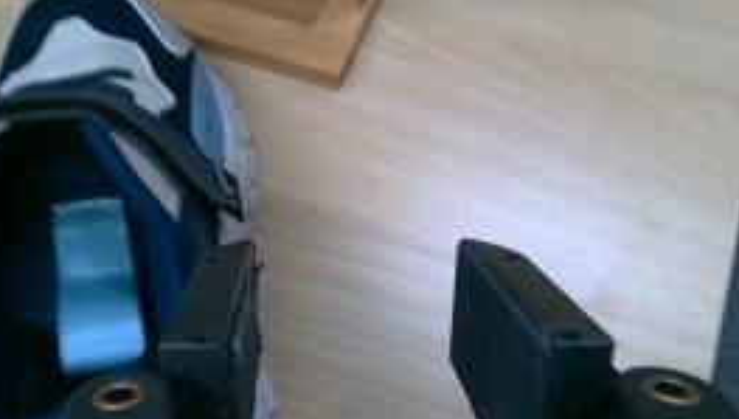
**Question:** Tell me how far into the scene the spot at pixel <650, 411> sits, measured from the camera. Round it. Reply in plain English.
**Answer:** About 7cm.

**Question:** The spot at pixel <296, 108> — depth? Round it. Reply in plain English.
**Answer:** Estimated at 26cm.

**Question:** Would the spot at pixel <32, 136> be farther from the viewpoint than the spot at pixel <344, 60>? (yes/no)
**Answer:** no

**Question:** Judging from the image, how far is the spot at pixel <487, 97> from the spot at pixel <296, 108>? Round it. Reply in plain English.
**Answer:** approx 8cm

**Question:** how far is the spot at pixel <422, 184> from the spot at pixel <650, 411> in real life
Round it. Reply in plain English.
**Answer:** Roughly 18cm.

